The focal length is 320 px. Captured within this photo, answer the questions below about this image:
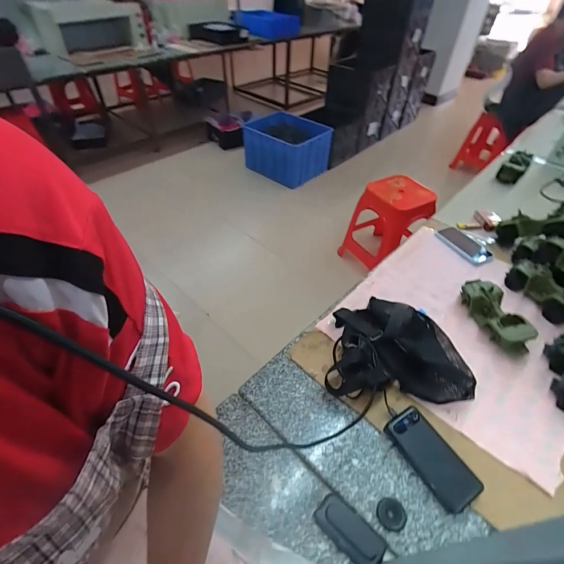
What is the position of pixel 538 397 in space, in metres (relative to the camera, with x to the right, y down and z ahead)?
(0.511, 0.230, 0.638)

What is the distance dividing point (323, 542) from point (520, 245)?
940 millimetres

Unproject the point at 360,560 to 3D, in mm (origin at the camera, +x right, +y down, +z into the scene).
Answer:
(113, 400, 460)

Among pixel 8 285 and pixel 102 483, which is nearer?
pixel 8 285

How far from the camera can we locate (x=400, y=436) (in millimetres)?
567

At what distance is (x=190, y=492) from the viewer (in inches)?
11.88

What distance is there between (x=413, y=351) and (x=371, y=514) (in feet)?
0.93

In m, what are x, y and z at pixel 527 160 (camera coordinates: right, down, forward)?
(1.057, -0.526, 1.382)

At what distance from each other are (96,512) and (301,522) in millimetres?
386

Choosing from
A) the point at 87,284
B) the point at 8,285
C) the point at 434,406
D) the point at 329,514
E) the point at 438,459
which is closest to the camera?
the point at 8,285

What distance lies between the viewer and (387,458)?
565 mm

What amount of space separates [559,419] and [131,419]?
774 millimetres

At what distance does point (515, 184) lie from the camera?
131.5cm

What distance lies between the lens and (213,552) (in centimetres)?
46.8

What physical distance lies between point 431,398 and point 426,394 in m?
0.01

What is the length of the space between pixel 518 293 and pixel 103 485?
100.3 cm

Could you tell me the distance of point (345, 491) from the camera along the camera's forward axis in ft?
1.74

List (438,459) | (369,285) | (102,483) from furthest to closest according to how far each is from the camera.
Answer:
1. (369,285)
2. (438,459)
3. (102,483)

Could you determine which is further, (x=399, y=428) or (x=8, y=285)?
(x=399, y=428)

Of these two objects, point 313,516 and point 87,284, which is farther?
point 313,516

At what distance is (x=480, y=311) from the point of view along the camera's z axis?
77.4 cm

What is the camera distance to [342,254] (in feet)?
6.97

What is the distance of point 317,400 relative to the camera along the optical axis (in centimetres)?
63.5
